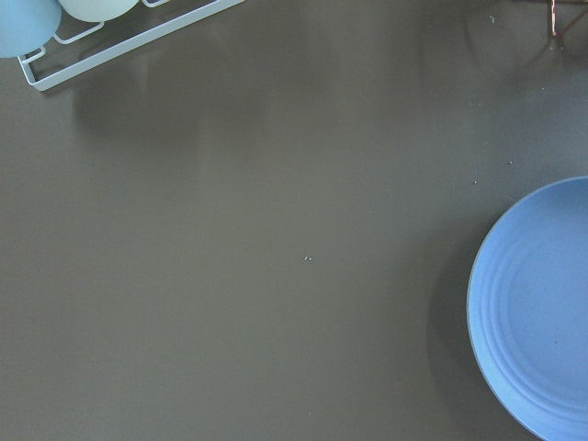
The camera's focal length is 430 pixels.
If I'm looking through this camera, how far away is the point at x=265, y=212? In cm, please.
38.2 centimeters
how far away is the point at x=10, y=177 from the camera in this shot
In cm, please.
39.0 centimeters
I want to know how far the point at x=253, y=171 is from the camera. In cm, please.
38.7 centimeters
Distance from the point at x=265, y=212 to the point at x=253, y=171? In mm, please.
40 millimeters
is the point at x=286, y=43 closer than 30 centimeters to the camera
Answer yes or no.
No
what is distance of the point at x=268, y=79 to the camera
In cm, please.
39.8 centimeters
